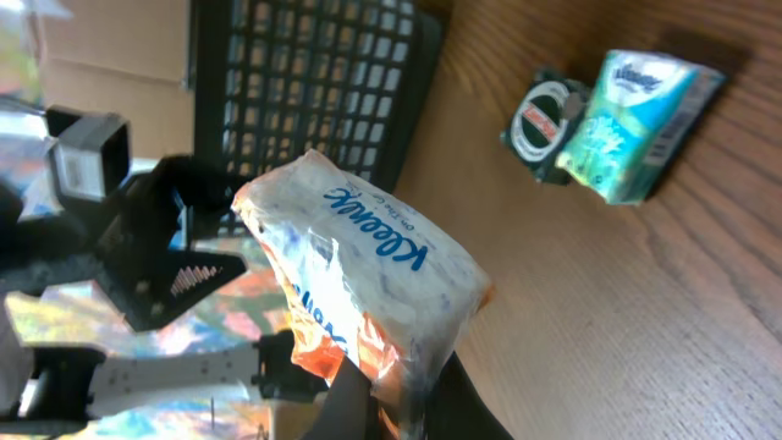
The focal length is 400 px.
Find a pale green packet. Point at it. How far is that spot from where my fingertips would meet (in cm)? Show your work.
Where the fingertips would meet: pixel (386, 364), depth ≈ 9.5 cm
Pale green packet: pixel (655, 89), depth ≈ 19.3 cm
Forward = object depth - fingertip depth = 19.3 - 9.5 = 9.8 cm
Right of the fingertips ≈ 13.2 cm
Down from the fingertips ≈ -9.8 cm
Total distance = √(forward² + right² + down²) = √(9.8² + 13.2² + (-9.8)²) = 19.1 cm
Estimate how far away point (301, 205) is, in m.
0.100
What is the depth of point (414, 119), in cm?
53.9
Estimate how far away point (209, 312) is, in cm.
125.4
